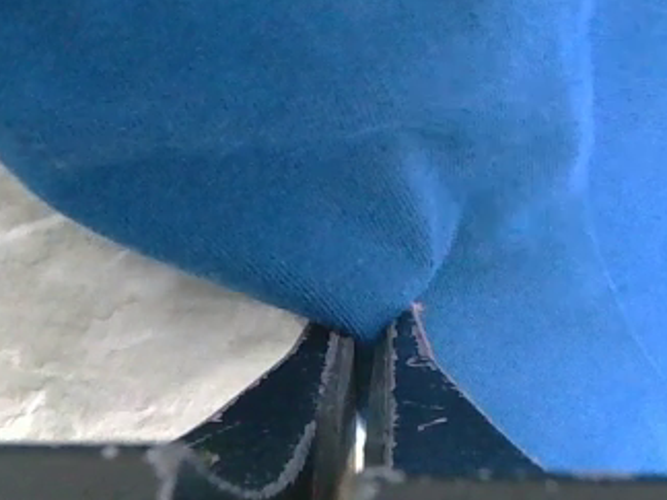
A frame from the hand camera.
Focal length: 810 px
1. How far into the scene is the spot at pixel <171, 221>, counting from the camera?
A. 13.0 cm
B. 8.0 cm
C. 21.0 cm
A
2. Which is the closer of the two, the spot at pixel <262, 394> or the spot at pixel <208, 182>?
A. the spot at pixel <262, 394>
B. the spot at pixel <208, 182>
A
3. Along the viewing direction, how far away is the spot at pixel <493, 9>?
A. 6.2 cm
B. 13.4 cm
B
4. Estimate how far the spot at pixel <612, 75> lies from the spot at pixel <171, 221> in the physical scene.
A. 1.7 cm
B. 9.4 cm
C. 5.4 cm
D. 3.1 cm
B
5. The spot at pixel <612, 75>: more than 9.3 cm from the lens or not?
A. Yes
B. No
A
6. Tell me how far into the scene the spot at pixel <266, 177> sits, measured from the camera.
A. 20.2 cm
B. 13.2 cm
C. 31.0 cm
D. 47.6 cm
B
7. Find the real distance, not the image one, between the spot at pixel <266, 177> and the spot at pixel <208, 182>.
0.9 cm
